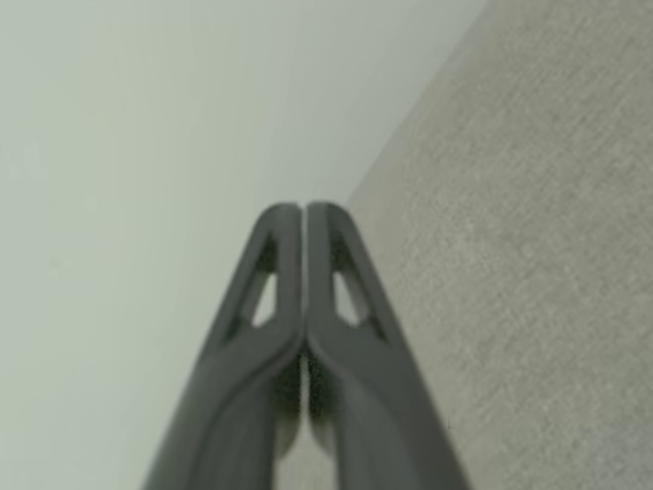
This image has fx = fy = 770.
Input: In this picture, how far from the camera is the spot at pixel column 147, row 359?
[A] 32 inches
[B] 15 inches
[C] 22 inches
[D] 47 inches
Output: A
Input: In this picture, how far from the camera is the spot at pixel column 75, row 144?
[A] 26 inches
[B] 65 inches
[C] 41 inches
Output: A
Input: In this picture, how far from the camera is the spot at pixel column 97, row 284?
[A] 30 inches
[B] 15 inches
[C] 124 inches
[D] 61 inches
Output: A
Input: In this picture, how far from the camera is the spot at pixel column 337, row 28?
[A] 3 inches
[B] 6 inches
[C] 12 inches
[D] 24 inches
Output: D
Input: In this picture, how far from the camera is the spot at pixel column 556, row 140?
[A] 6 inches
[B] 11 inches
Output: B
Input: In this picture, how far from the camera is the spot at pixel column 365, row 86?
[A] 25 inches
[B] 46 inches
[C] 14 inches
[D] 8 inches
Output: A
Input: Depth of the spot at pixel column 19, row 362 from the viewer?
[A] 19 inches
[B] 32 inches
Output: B
